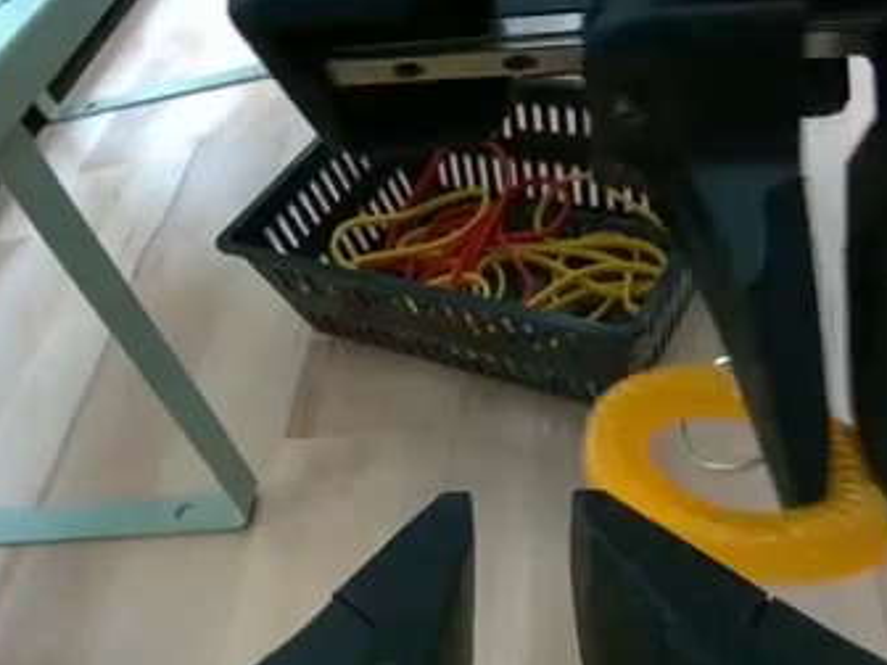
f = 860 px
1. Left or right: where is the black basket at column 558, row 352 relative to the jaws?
Right
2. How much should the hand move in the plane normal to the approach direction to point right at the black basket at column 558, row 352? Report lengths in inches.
0.9 inches to the right; 1.0 inches down
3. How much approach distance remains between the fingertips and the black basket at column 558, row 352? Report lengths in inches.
5.6 inches
